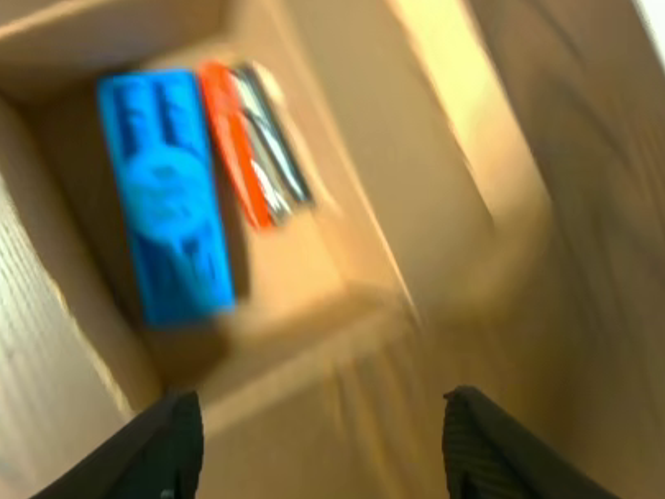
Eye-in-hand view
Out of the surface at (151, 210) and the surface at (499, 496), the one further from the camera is the surface at (151, 210).
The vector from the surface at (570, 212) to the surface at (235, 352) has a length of 10.3 in.
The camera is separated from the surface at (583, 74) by 15.6 in.
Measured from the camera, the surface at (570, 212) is 15.6 in away.
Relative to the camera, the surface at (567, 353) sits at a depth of 15.7 in.
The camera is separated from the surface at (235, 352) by 13.2 in.
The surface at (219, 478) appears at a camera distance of 13.3 in.
